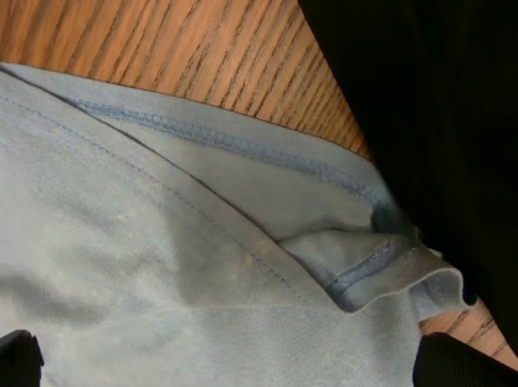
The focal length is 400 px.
Does a rightward nudge carry the black garment near 481,66 toward the centre or away from the centre of the image?
Answer: away from the centre
Which way should the grey cloth near 97,213 slide to get closer to the centre of the photo, left or right?
Answer: right
Suppose you stand behind the camera facing the same way. Which shoulder, right or left, is the black garment near 481,66 farther from?
Answer: left
